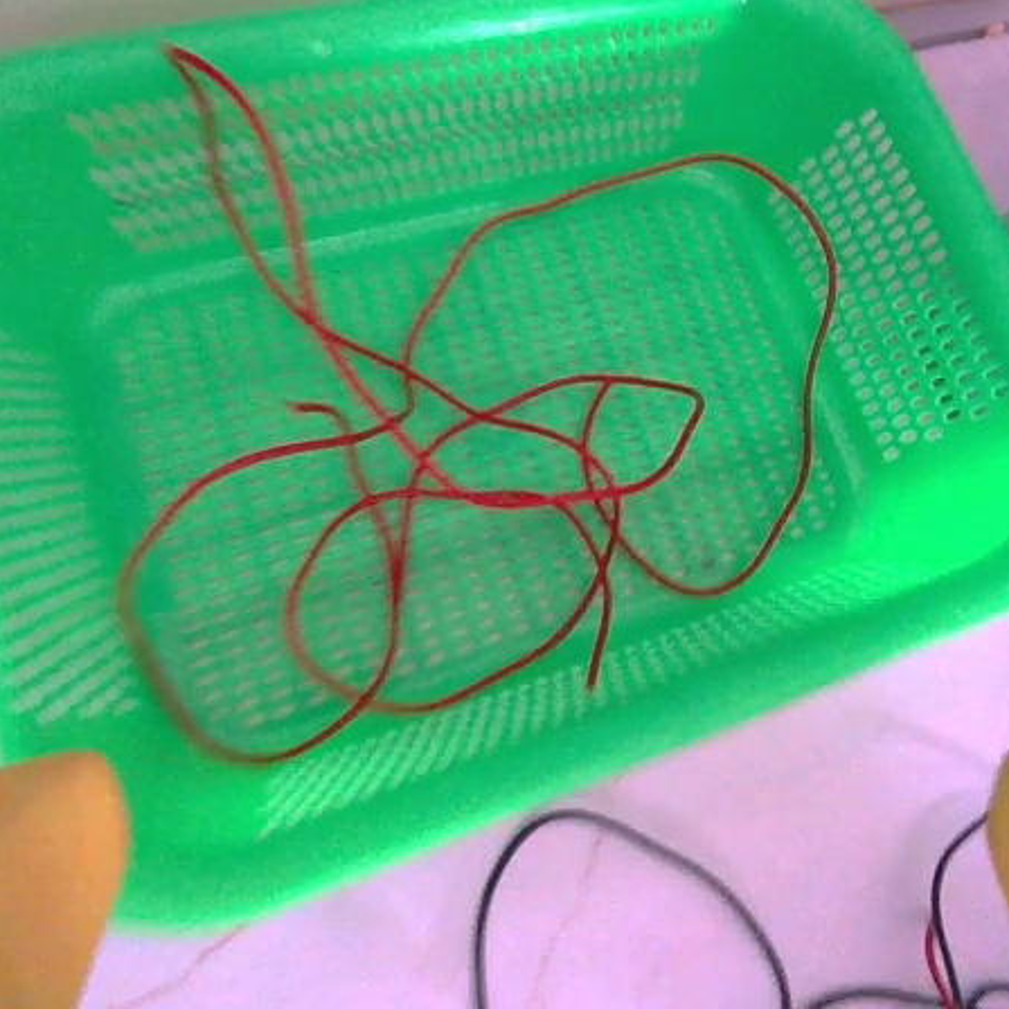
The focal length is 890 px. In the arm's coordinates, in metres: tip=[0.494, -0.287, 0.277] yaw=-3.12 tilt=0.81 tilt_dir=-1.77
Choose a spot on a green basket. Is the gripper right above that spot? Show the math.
Green basket: pixel (91, 345)
Spot straight below the gripper: (424, 783)
Error right in the picture ≈ -0.127 m
Error up in the picture ≈ 0.159 m
Picture right, in the arm's axes = (cos(yaw), sin(yaw)) = (cos(-3.12), sin(-3.12)) = (-1.000, -0.022)
Picture up, in the arm's axes = (-sin(yaw), cos(yaw)) = (0.022, -1.000)
Move = error right · picture right + error up · picture up = -0.127 · (-1.000, -0.022) + 0.159 · (0.022, -1.000) = (0.130, -0.156) m
New position = tip + move = (0.494, -0.287) + (0.130, -0.156) = (0.624, -0.443) m
Length of the move = √(0.130² + (-0.156)²) = 0.203 m
Lined up (within 0.02 m)? 0.203 ≥ 0.02, so no
